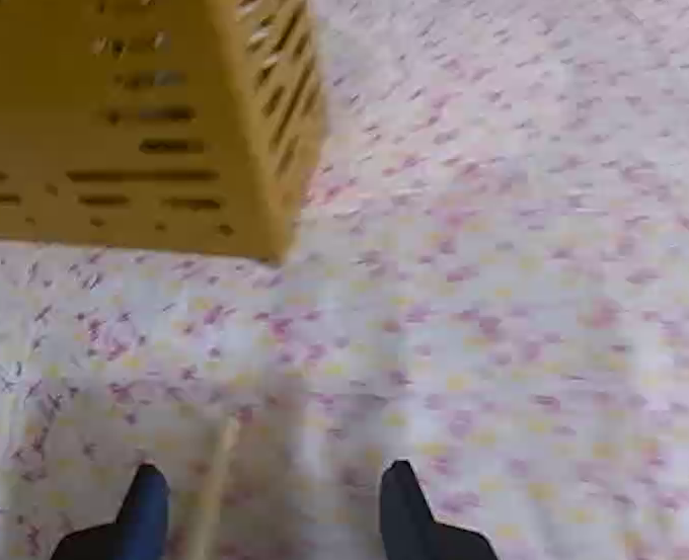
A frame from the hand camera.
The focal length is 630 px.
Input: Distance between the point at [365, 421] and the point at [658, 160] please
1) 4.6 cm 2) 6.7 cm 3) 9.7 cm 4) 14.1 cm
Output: 4)
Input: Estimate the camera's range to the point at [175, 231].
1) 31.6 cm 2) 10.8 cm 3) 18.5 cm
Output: 3)
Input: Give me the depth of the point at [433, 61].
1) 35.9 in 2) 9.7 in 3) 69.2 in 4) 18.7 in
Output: 2)
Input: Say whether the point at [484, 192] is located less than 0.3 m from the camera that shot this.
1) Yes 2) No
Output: 1)
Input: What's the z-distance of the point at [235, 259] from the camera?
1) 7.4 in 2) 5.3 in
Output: 1)
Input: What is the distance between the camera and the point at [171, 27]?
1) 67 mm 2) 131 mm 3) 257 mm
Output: 2)
